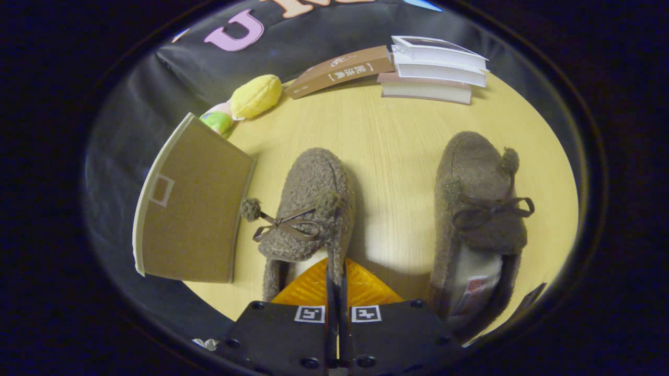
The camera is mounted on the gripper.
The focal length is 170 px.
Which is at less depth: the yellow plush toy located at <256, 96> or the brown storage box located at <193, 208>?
The brown storage box

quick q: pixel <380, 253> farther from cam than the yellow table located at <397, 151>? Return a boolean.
False

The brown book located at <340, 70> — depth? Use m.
0.27 m

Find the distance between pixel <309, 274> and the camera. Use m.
0.11 m

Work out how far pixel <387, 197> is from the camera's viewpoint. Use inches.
8 in

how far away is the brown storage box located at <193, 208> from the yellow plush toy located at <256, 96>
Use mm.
349 mm

